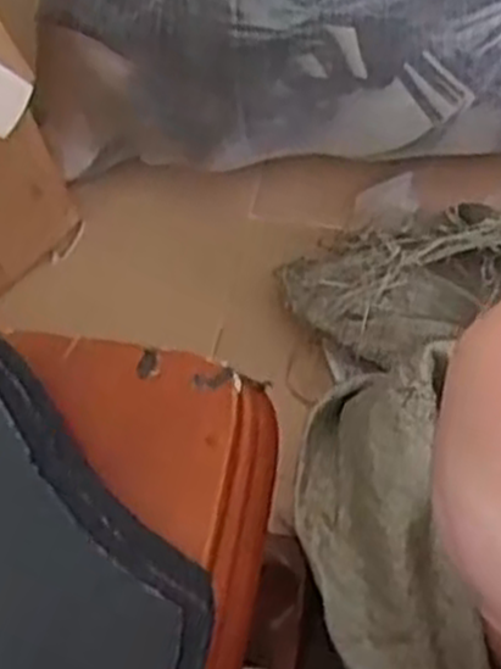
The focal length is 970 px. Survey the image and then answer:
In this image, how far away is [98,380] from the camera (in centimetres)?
41.7

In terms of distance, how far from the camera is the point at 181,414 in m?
0.406

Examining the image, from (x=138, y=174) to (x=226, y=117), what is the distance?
166 millimetres

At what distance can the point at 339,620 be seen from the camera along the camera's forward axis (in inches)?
25.25

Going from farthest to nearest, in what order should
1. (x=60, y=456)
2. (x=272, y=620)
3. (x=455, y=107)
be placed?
(x=455, y=107) → (x=272, y=620) → (x=60, y=456)

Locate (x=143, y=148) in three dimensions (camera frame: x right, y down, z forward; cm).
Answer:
(-9.6, -16.8, 87.4)

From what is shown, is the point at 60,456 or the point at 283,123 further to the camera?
the point at 283,123

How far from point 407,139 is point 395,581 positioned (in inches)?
14.49

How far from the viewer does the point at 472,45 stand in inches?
28.88

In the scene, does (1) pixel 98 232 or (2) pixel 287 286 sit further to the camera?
(1) pixel 98 232

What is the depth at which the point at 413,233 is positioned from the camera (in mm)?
801

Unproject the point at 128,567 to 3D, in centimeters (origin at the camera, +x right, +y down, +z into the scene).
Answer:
(-4.2, 8.0, 35.6)

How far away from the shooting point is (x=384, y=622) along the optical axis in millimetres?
627

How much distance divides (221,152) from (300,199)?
0.370 ft

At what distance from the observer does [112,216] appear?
3.128 ft

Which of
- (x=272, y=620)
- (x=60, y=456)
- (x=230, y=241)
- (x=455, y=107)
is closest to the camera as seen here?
(x=60, y=456)

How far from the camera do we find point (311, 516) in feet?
2.290

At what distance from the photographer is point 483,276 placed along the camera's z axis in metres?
0.794

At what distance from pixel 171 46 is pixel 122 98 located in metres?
0.092

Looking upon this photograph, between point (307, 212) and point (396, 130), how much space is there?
0.151 m

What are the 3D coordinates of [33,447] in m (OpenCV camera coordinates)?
(-0.079, 0.041, 0.374)

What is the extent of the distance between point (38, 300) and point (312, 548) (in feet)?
1.327
